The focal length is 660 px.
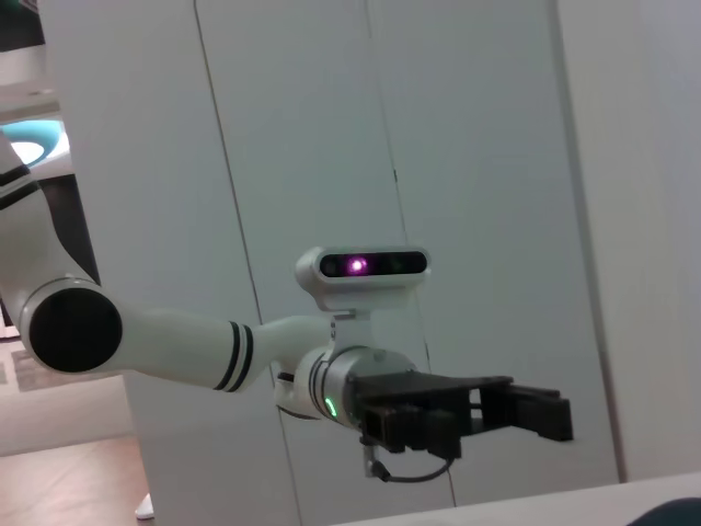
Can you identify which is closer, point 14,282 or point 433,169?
point 14,282

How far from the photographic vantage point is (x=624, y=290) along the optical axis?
1.26m

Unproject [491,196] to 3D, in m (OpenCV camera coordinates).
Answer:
(0.284, -0.146, 1.413)

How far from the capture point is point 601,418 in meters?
1.44

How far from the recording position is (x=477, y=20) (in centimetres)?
136.9

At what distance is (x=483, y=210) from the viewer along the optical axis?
1419 mm

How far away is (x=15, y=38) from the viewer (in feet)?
12.46

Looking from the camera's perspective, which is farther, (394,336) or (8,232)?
(394,336)

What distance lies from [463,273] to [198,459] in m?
0.74

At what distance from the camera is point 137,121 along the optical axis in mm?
1480

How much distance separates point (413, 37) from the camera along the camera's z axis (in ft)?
4.56

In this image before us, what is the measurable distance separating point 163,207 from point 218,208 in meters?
0.13

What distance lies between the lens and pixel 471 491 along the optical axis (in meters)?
1.51

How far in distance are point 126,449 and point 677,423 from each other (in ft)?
8.09

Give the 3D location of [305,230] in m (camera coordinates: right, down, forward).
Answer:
(-0.117, -0.076, 1.468)

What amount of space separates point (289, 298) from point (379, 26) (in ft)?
2.02

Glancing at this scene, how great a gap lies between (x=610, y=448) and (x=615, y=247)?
0.47 m

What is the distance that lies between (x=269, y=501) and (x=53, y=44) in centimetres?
112.9

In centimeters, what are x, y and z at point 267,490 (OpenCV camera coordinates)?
(-20.5, 51.4, 152.1)

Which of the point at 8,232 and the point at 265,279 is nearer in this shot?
the point at 8,232

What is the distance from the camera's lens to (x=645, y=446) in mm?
1328
